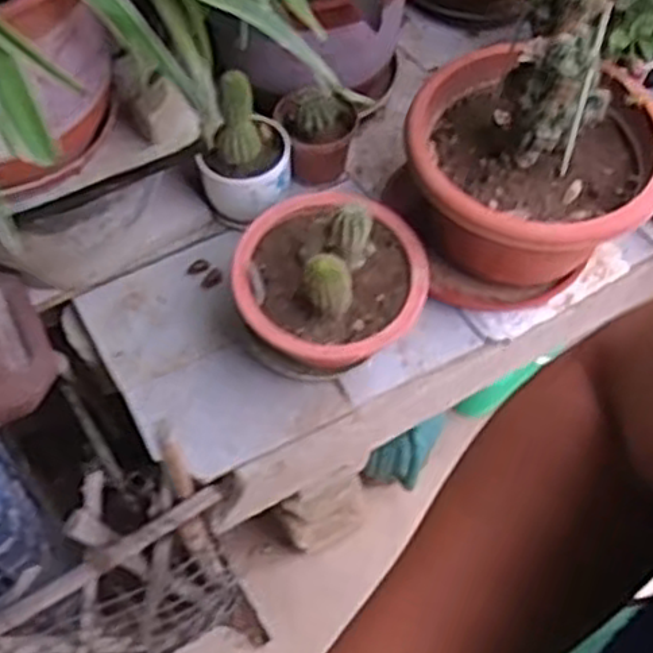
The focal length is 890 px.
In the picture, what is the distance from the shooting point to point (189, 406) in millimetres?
976

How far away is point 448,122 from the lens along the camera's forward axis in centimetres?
101.4

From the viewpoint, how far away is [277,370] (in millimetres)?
993

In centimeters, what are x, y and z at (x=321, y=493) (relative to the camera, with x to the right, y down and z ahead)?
(-0.7, 22.5, 119.7)

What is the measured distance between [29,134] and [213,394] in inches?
18.55

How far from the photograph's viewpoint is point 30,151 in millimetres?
562

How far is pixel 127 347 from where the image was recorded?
3.340 ft

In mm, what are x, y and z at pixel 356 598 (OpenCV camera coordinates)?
(44, 395, 1296)

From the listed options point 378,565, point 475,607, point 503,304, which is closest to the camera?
point 475,607

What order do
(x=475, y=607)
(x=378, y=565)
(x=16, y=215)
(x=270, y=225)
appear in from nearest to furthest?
(x=475, y=607) → (x=16, y=215) → (x=270, y=225) → (x=378, y=565)

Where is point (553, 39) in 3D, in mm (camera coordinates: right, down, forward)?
(202, -256, 802)

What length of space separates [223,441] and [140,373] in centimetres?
12.7

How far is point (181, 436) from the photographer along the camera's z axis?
95.6 centimetres

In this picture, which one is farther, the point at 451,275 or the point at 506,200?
the point at 451,275

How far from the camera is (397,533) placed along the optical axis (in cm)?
133.2

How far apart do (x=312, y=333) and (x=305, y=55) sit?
0.304 metres

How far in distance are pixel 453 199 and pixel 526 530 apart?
0.627 metres

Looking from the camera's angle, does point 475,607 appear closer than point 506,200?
Yes

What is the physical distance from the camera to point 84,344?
41.04 inches

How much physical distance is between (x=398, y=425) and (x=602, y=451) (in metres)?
0.754

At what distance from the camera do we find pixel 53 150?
0.575 meters

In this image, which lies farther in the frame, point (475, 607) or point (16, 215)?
point (16, 215)

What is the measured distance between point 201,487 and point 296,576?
398 mm
